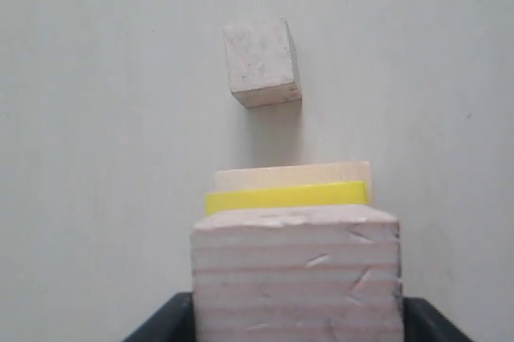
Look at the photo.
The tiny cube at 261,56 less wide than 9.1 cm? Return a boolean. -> True
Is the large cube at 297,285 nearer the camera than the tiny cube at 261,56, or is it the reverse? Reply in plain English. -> Comparing the large cube at 297,285 with the tiny cube at 261,56, the nearer to the camera is the large cube.
